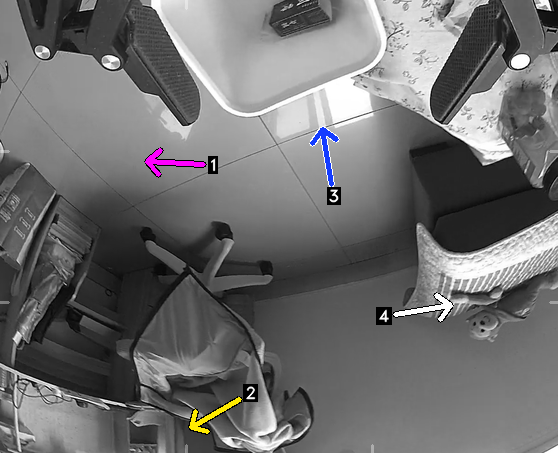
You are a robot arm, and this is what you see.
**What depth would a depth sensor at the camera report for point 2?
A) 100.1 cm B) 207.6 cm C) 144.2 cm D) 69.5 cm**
A

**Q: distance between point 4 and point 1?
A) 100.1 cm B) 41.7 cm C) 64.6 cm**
A

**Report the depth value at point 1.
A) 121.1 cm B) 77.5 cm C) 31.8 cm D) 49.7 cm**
B

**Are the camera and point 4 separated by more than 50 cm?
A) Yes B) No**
A

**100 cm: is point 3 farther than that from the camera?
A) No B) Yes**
A

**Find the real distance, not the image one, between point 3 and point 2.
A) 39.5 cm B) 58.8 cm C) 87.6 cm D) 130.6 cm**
D

